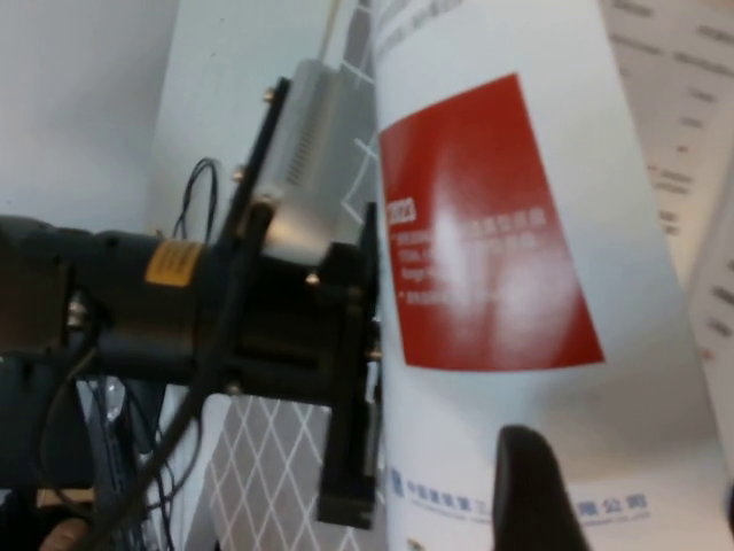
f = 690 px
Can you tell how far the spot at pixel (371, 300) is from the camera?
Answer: roughly 24.7 cm
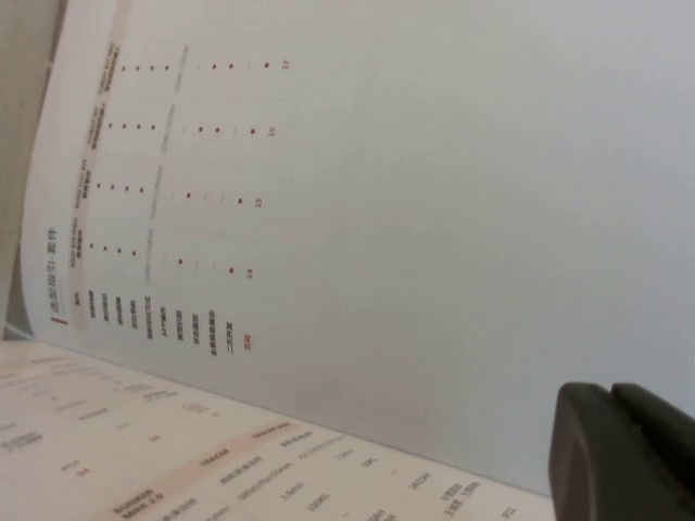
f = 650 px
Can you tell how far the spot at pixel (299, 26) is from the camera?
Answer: roughly 27.7 cm
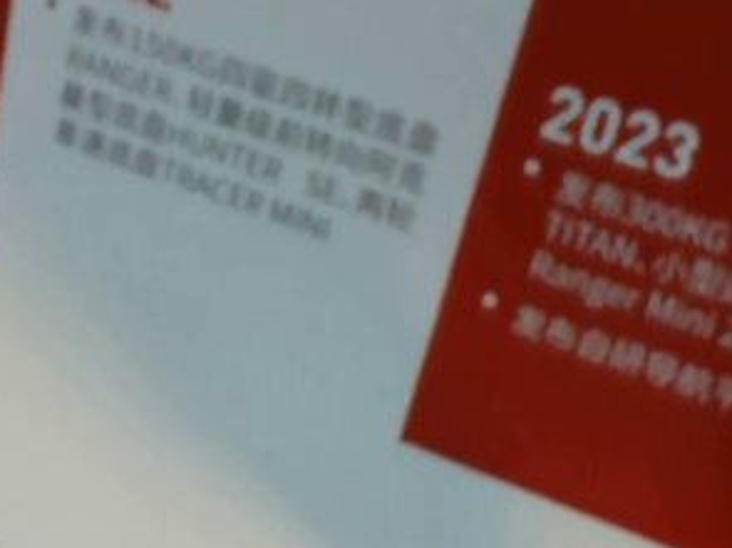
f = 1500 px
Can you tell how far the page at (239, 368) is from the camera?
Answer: roughly 13.4 cm
